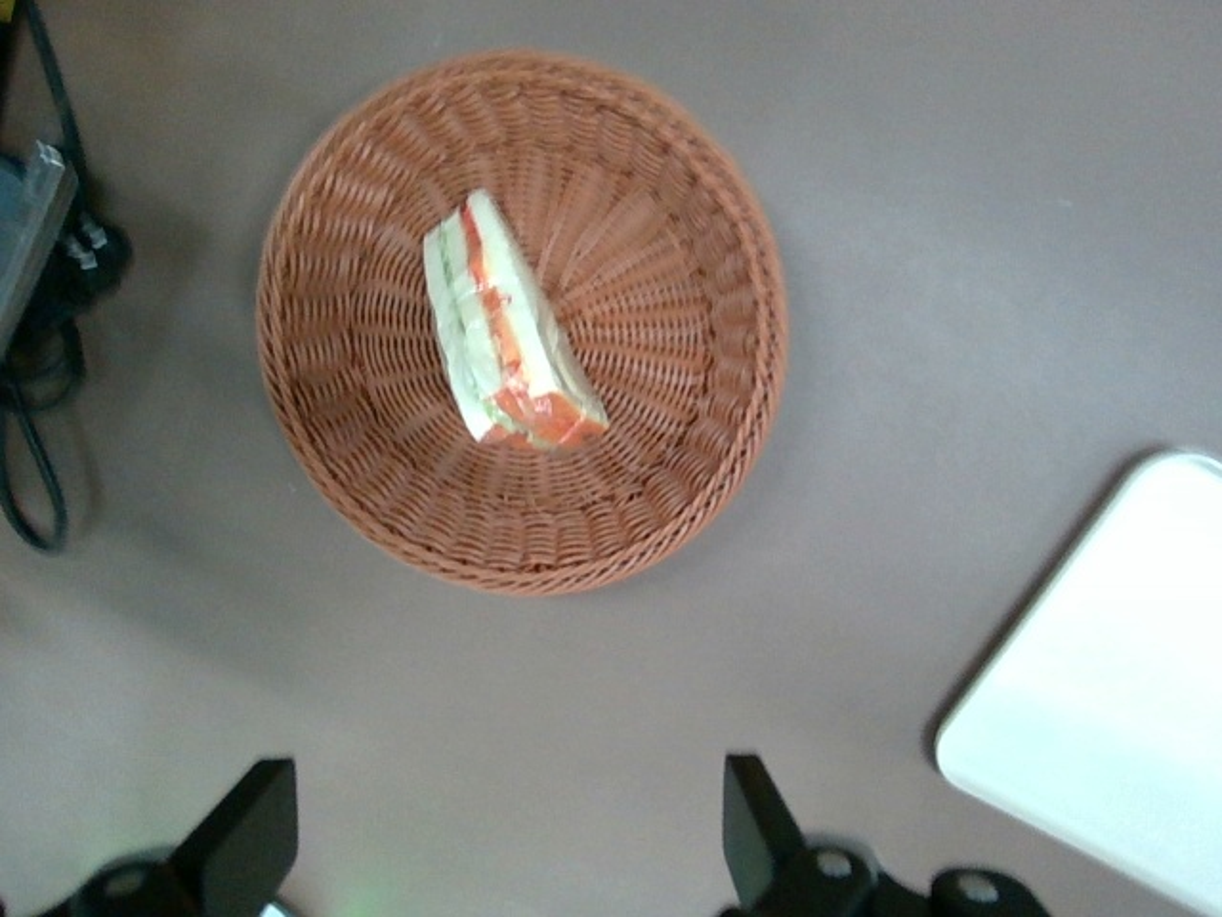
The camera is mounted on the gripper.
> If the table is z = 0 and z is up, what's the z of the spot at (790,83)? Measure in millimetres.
~0 mm.
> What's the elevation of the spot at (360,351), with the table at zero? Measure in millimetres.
~22 mm.
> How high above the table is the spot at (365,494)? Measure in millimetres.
~47 mm.
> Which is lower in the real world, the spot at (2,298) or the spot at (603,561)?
The spot at (603,561).
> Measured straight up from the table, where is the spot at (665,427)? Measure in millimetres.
~16 mm.
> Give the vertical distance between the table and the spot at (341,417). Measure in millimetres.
~35 mm.
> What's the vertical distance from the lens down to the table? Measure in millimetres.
~463 mm.
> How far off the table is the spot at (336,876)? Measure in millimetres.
~0 mm.
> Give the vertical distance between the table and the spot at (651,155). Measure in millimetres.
~41 mm.
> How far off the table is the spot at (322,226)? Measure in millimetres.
~43 mm.
